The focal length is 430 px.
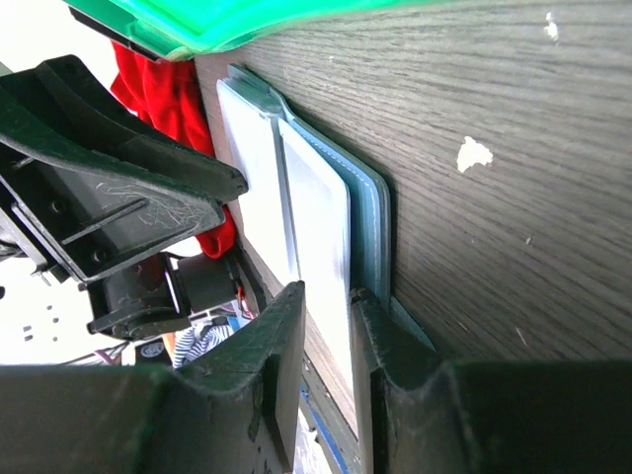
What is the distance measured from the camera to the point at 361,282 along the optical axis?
0.457 ft

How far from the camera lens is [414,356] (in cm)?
8.2

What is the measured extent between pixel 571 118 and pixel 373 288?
0.083 meters

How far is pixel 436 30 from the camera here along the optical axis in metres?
0.081

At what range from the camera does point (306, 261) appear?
0.617 feet

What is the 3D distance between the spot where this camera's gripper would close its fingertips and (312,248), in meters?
0.029

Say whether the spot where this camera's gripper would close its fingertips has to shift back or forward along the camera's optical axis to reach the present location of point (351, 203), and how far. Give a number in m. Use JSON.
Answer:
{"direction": "back", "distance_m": 0.021}

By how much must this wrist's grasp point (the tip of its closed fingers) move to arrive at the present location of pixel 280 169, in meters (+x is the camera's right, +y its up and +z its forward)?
(-0.018, 0.048, 0.029)

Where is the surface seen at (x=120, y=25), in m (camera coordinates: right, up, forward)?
(-0.096, 0.104, 0.214)

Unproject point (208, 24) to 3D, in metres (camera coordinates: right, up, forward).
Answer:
(-0.026, 0.052, 0.106)

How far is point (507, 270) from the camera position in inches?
3.21

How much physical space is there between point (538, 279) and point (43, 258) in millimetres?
222

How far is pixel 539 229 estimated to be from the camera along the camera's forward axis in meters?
0.071

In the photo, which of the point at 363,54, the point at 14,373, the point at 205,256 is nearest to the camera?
the point at 14,373

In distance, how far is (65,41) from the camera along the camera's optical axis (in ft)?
1.900

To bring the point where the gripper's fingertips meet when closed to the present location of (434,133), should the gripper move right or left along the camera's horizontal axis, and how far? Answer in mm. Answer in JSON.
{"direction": "right", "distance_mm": 22}

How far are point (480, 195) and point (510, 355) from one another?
0.035 m

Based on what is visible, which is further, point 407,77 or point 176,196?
point 176,196

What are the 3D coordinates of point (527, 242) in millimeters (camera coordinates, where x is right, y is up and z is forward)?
(38, -1, 74)

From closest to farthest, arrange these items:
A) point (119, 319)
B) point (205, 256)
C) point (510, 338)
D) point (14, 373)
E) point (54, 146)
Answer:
point (14, 373) → point (510, 338) → point (54, 146) → point (119, 319) → point (205, 256)

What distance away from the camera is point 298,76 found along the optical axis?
6.14 inches

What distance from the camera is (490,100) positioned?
7.3cm

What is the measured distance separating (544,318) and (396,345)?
0.095 feet

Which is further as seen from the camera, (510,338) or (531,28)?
(510,338)

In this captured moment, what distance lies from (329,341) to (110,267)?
11.4 cm

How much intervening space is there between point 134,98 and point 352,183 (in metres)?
0.360

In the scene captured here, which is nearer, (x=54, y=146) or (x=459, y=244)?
(x=459, y=244)
